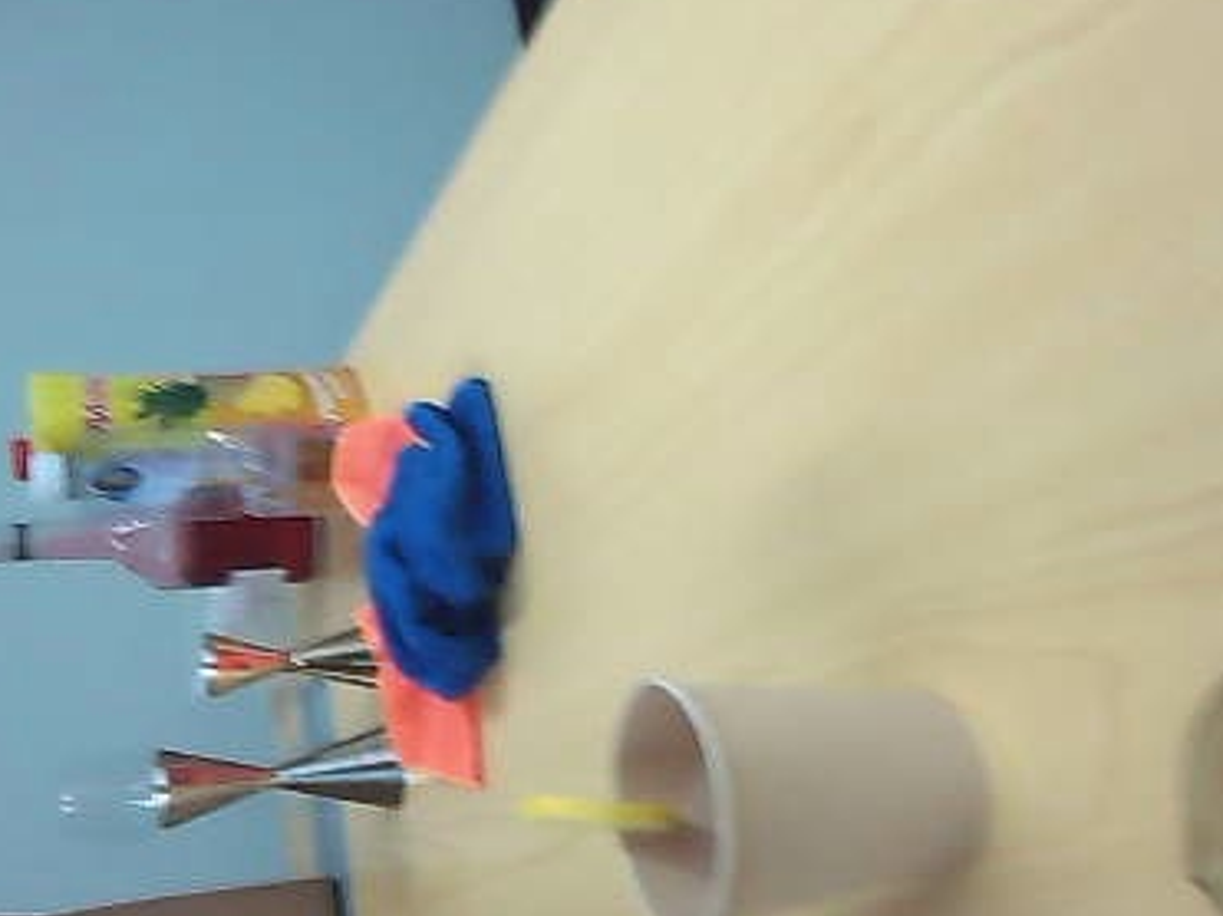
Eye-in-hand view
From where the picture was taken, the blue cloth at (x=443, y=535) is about 0.788 m away.
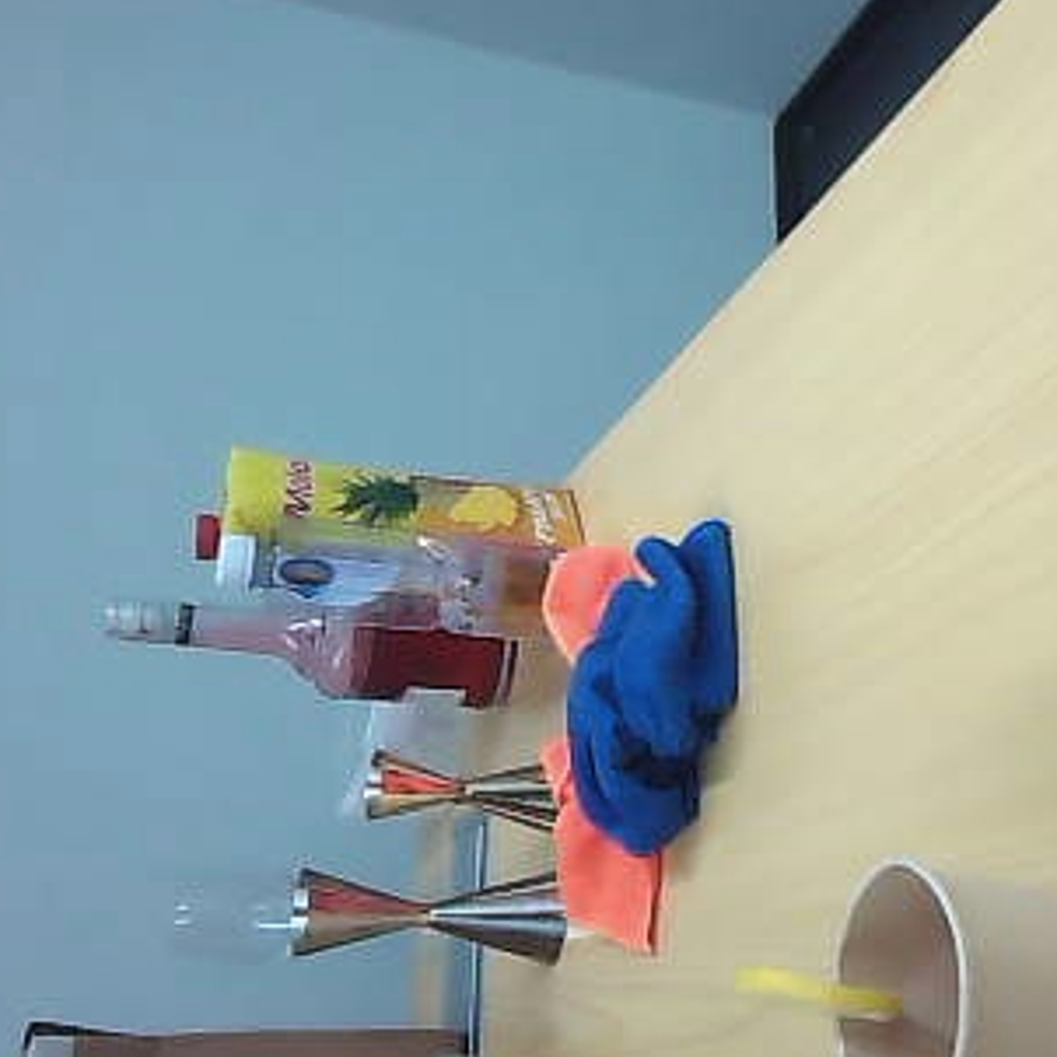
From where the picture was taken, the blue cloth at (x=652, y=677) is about 0.792 m away.
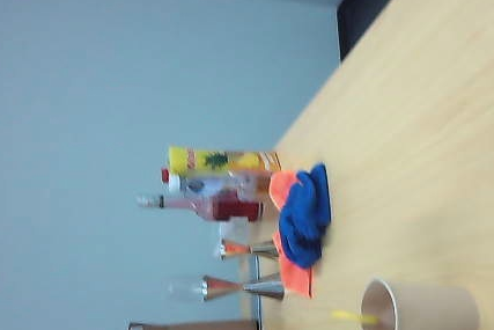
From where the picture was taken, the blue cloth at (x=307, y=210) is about 0.843 m away.
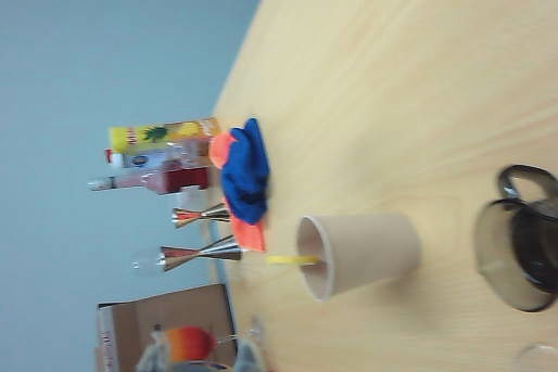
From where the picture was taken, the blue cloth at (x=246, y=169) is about 0.789 m away.
